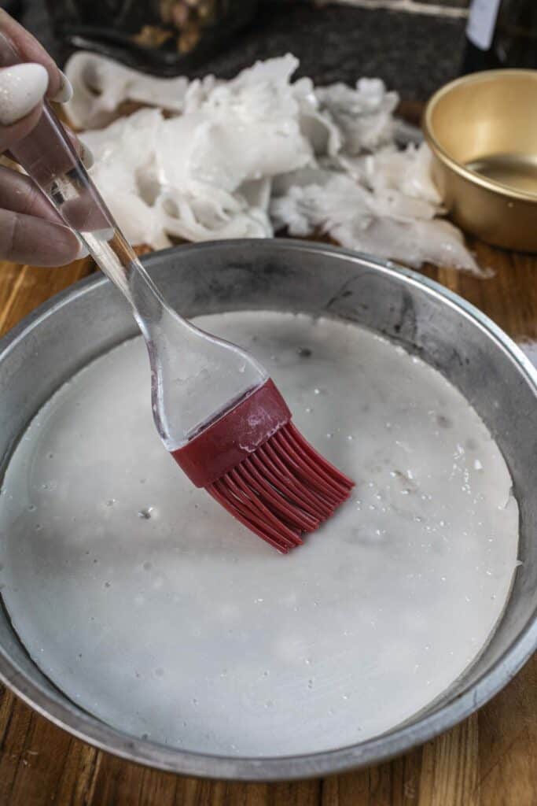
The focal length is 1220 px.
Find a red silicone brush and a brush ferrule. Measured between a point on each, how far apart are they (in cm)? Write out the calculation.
Red silicone brush: pixel (265, 470), depth ≈ 39.4 cm
Brush ferrule: pixel (233, 435), depth ≈ 39.0 cm
Offset across the image ≈ 1.5 cm
Depth offset = 39.4 - 39.0 = 0.4 cm
Distance = sqrt(offset across the image^2 + depth offset^2) = sqrt(1.5^2 + 0.4^2) = 1.6 cm
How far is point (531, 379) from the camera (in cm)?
41.3
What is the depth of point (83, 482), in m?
0.42
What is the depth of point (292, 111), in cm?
52.3
